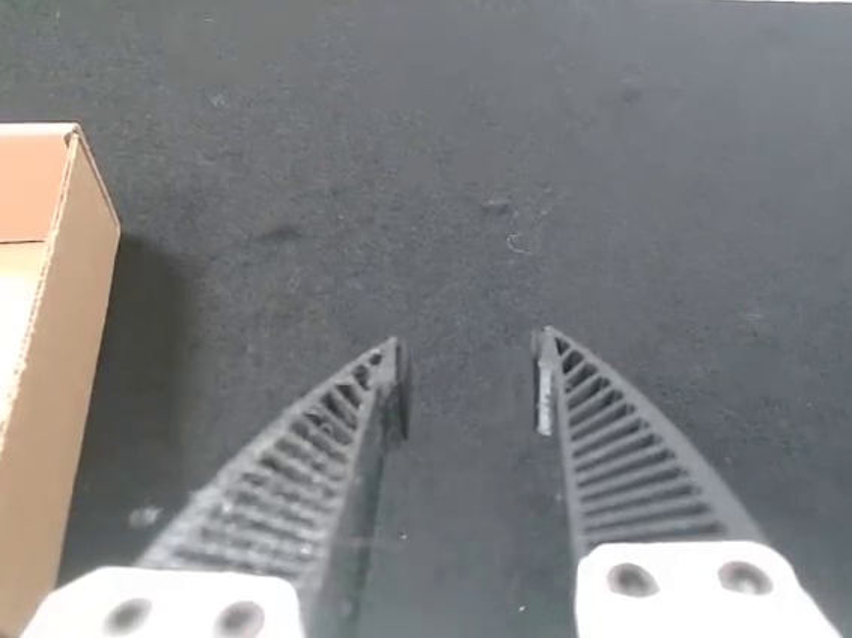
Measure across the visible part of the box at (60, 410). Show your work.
Real size ≈ 12.8 cm
Opposite edges: (60, 124), (60, 566)
Size in the image = 566 - 124 = 442 px
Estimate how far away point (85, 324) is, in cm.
21.0
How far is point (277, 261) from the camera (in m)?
0.253
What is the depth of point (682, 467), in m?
0.095
